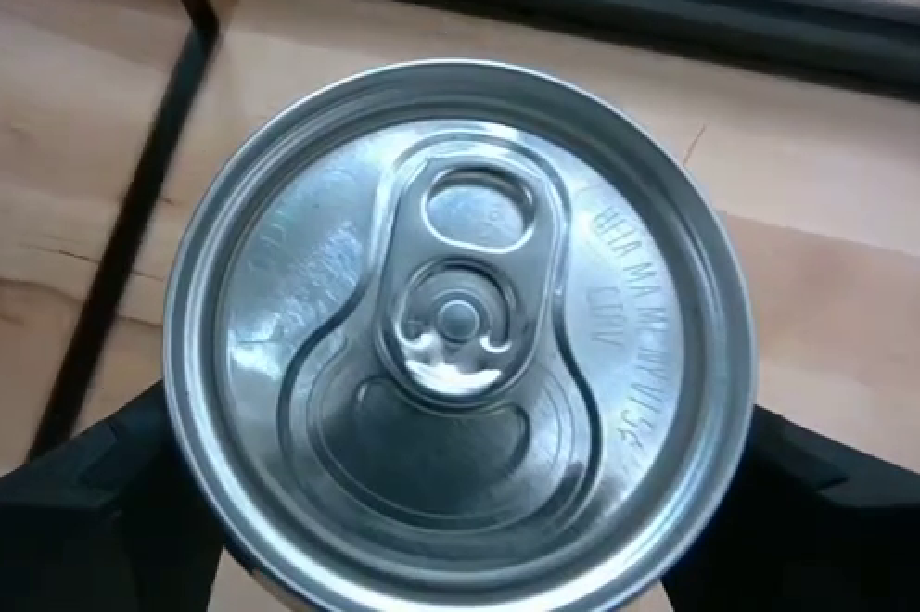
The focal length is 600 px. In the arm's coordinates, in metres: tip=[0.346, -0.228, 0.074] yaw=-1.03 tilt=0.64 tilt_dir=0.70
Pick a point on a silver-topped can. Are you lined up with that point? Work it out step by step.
Silver-topped can: pixel (460, 325)
Going straight down, the gripper lands at: (440, 374)
Gap right in the image ≈ 0.003 m
Gap up in the image ≈ -0.002 m
Image right, in the arm's axes = (cos(yaw), sin(yaw)) = (cos(-1.03), sin(-1.03)) = (0.515, -0.857)
Image up, in the arm's axes = (-sin(yaw), cos(yaw)) = (0.857, 0.515)
Move = gap right × image right + gap up × image up = 0.003 × (0.515, -0.857) + (-0.002) × (0.857, 0.515) = (0.000, -0.004) m
Target = tip + move = (0.346, -0.228) + (0.000, -0.004) = (0.346, -0.232) m
Length of the move = √(0.000² + (-0.004)²) = 0.004 m
Lined up (within 0.02 m)? 0.004 < 0.02, so yes
